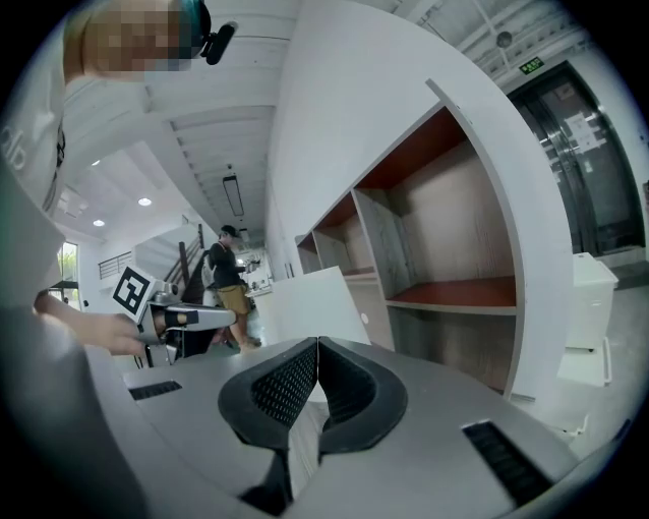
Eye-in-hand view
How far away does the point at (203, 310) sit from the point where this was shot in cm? 19 cm.
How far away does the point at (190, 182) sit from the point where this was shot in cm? 163 cm.
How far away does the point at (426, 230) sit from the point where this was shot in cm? 33 cm.
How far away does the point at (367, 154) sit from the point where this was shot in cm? 43 cm.
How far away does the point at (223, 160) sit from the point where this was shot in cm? 169 cm.
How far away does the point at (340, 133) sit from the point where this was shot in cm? 52 cm.
